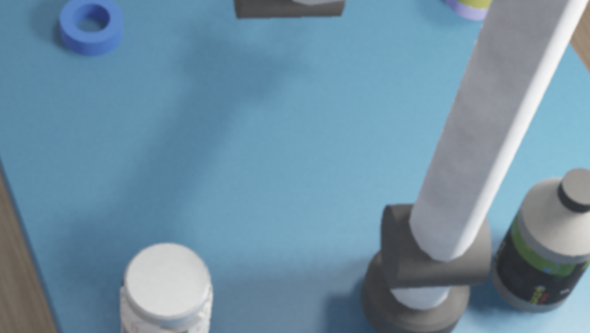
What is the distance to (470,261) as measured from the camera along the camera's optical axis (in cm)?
87.0

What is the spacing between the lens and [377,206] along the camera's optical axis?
1.01m

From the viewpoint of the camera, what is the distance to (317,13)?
78.3 cm

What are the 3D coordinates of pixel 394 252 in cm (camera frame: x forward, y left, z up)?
(87.6, -6.9, -6.0)

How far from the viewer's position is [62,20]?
105.8 cm

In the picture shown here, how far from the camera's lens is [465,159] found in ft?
2.50

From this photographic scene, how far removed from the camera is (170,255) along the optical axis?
830mm

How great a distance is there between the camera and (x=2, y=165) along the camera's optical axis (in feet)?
3.28

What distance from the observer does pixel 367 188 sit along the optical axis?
1024mm

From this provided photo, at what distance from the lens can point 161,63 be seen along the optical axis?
1.07 meters

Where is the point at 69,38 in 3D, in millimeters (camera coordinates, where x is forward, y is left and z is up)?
(1054, 191, 108)
